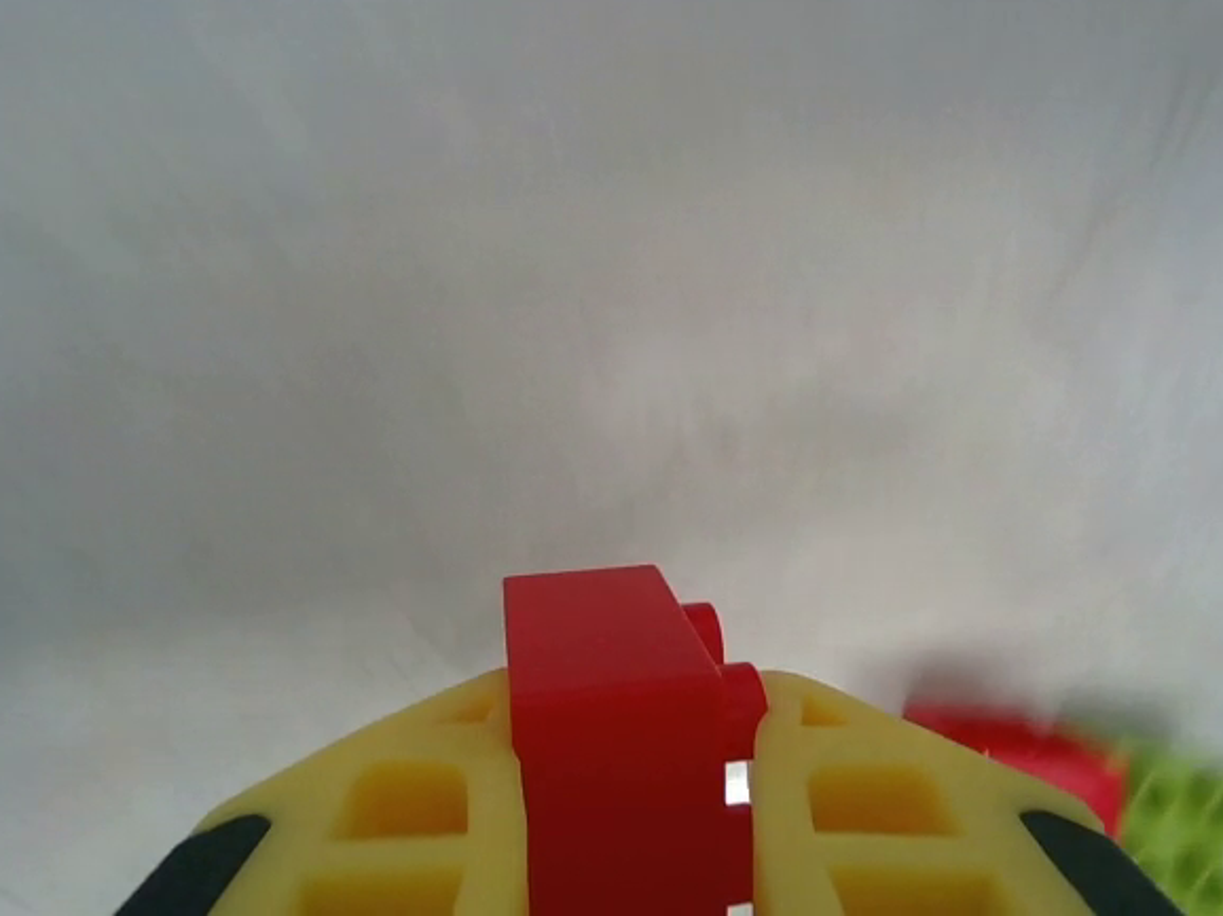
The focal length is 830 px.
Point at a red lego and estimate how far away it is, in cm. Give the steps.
Location: (631, 713)
Edges: (515, 750), (753, 736)
Span in pixels = √((753 − 515)² + (750 − 736)²) = 238 px
True span ≈ 2.2 cm
Distance from the camera = focal length × true span / span in pixels = 830 × 2.2 / 238 = 7.7 cm
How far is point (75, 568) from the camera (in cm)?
16.9
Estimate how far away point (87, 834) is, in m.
0.17
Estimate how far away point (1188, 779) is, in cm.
17.5
